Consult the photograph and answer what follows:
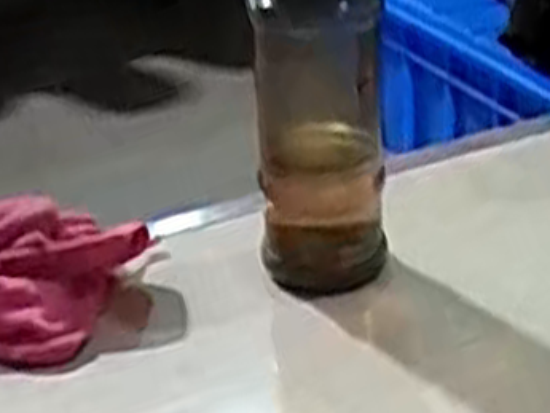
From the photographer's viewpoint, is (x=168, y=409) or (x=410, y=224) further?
(x=410, y=224)

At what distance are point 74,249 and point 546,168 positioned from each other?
1.169ft

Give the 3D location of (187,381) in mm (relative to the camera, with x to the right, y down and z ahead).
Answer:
(-52, 104, 735)

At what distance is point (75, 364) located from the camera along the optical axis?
0.715 meters

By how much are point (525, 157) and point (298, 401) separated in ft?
1.002

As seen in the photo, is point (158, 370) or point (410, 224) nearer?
point (158, 370)

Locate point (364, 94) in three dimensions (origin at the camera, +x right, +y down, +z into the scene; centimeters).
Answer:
(5.3, -6.6, 74.2)

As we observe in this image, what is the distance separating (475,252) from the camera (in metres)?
0.839

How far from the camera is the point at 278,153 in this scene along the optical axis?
0.747 metres

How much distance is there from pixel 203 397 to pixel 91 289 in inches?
3.73

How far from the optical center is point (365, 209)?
757mm

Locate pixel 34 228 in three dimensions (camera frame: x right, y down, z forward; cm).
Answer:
(-14.1, 1.3, 73.5)

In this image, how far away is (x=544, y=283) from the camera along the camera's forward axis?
0.853 metres

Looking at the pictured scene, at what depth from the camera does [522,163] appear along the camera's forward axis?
0.908 metres

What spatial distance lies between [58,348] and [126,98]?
6.660ft

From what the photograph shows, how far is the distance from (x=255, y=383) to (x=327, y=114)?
0.556ft

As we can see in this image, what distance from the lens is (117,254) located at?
775 mm

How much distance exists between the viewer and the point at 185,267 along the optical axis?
0.825 m

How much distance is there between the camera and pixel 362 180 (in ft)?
2.459

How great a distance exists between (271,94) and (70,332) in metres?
0.185
